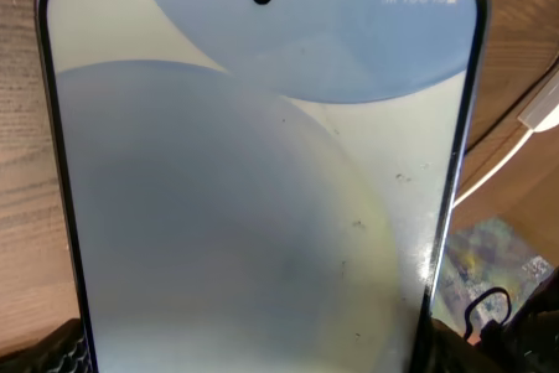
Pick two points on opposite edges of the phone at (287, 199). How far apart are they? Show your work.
True size ≈ 7.5 cm
Edges: (63, 199), (450, 199)
Apparent size = 450 − 63 = 387 px
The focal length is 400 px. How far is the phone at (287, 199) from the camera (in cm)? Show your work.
Distance = focal length × true size / apparent size = 400 × 7.5 / 387 = 7.8 cm
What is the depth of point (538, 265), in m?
0.800
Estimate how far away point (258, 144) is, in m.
0.074
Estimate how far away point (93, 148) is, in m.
0.074
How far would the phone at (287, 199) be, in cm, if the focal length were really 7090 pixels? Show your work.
Distance = focal length × true size / apparent size = 7090 × 7.5 / 387 = 137.4 cm
